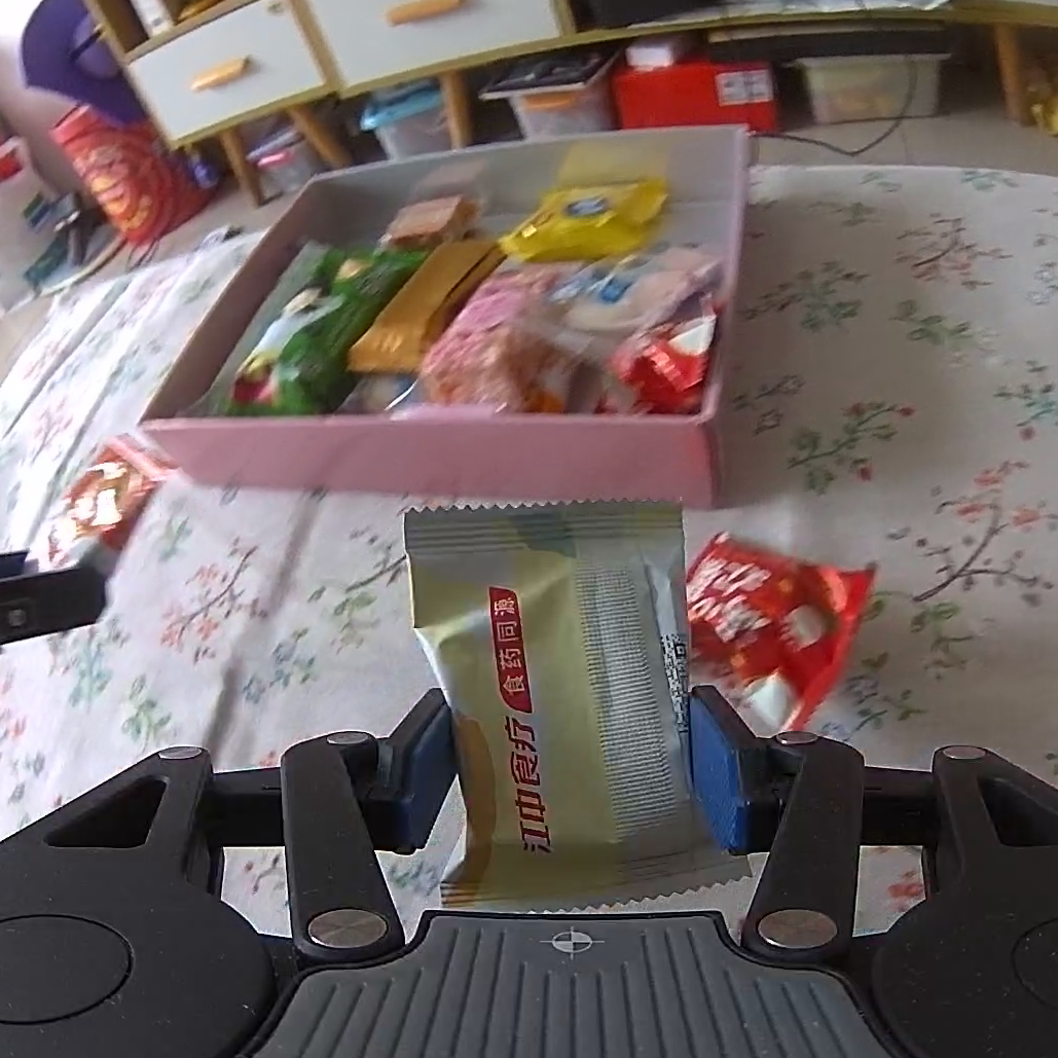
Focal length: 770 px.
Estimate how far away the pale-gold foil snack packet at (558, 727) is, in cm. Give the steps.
Physical span ≈ 6.7 cm
Edge pixels: (541, 506), (569, 870)
Span in the image = √((569 − 541)² + (870 − 506)²) = 365 px
Distance from the camera = focal length × physical span / span in the image = 770 × 6.7 / 365 = 14.1 cm
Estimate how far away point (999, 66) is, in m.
0.882
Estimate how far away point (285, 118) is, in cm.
114.6
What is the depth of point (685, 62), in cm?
93.0
